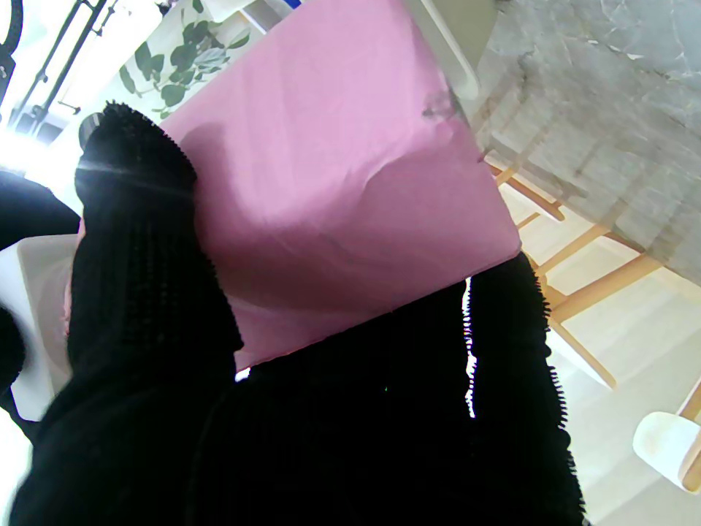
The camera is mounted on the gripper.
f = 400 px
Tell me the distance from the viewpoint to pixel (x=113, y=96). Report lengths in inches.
38.5 in.
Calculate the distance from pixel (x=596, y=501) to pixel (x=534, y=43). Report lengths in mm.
332 mm.
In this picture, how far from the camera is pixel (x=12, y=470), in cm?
62.2 cm.
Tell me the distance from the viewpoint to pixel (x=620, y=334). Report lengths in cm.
36.8 cm.
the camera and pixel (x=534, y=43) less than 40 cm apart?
Yes.
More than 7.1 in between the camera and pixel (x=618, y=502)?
Yes.
